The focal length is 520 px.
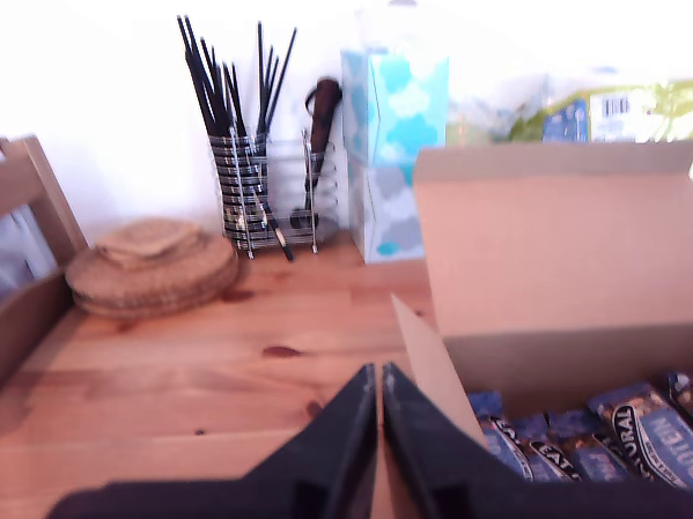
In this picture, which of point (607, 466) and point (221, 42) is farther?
point (221, 42)

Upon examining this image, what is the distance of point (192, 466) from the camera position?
343mm

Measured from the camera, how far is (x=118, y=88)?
2.079 feet

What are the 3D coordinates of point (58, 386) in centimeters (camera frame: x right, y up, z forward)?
(-23.0, -10.2, 42.6)

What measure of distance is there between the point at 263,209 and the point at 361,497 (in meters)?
0.582

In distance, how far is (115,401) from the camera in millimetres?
407

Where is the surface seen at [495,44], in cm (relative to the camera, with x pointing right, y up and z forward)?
(19.0, 27.4, 66.9)

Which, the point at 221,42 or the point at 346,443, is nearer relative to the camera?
the point at 346,443

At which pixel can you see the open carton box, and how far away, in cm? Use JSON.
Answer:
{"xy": [562, 271], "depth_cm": 34.1}

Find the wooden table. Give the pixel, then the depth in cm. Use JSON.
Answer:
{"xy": [216, 363], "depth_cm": 44.7}

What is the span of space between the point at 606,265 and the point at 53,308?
49.9 centimetres

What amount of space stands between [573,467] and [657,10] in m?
0.636

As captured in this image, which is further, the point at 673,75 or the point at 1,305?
the point at 673,75

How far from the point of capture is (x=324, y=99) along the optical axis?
2.080 ft

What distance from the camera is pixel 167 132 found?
0.661m

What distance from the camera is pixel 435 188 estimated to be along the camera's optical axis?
387 mm

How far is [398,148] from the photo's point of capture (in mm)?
595

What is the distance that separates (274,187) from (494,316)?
0.432 meters

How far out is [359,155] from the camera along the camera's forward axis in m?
0.623
